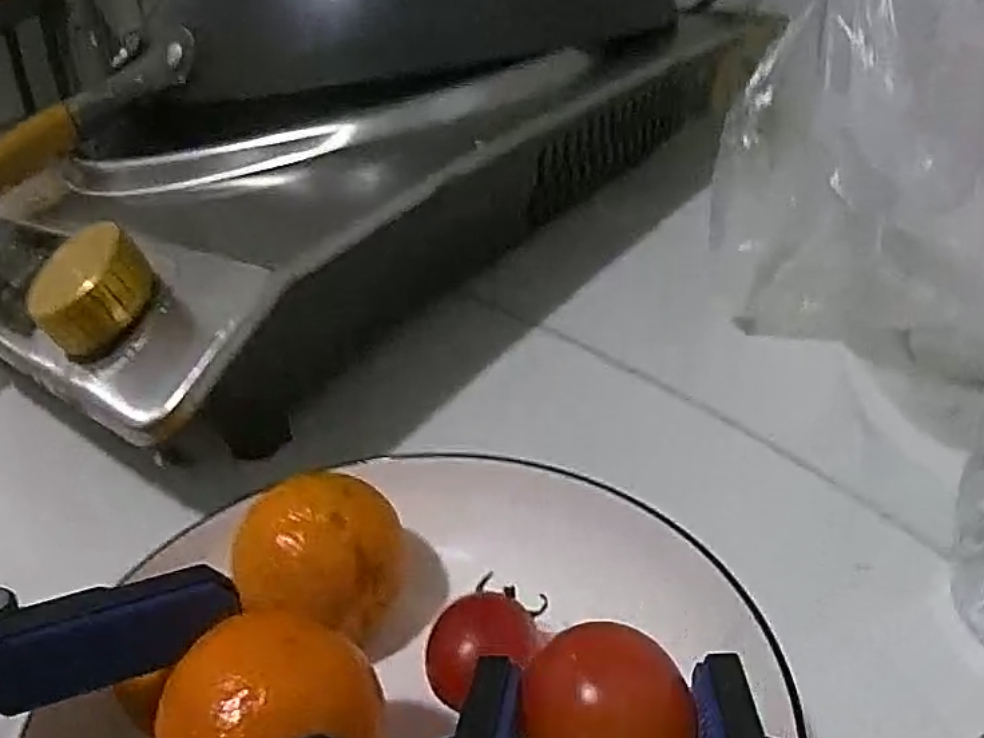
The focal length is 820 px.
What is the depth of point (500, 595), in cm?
17.9
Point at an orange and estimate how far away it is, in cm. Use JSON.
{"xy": [270, 682], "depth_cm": 12.4}
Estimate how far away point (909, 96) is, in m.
0.203
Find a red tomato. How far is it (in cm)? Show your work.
Pixel: (485, 622)
Opposite edges: (426, 675), (526, 609)
Span in the image = √((526 − 426)² + (675 − 609)²) = 120 px
Physical span ≈ 2.6 cm
Distance from the camera = focal length × physical span ÷ span in the image = 820 × 2.6 ÷ 120 = 17.8 cm
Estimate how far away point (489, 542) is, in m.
0.210
